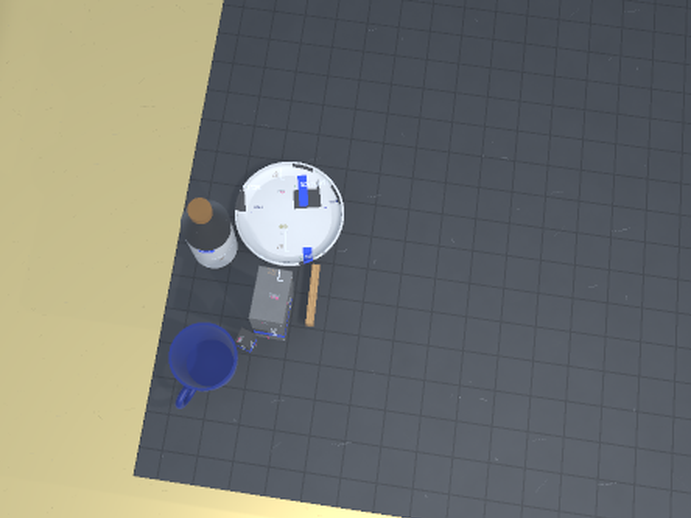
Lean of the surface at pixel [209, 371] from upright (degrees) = 90
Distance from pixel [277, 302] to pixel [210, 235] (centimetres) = 12
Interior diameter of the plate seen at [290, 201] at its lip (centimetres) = 16
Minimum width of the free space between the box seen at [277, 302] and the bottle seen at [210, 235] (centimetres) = 6
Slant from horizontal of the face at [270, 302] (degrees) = 0
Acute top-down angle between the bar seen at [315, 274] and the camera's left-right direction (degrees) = 84
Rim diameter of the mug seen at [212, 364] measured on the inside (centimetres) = 8
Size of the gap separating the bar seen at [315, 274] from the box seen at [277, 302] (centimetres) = 2
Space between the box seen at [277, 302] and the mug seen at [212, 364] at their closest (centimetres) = 3
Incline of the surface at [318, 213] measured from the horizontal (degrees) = 0
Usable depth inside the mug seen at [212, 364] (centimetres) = 8
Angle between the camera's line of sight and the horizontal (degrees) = 74
